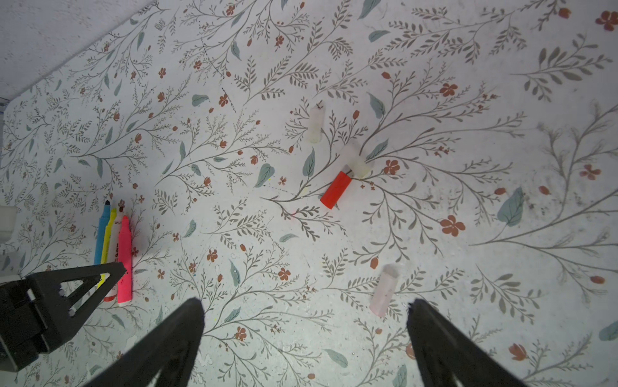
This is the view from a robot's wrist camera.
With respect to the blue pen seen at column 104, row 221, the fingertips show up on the right side of the frame.
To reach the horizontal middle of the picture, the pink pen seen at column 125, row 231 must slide right.
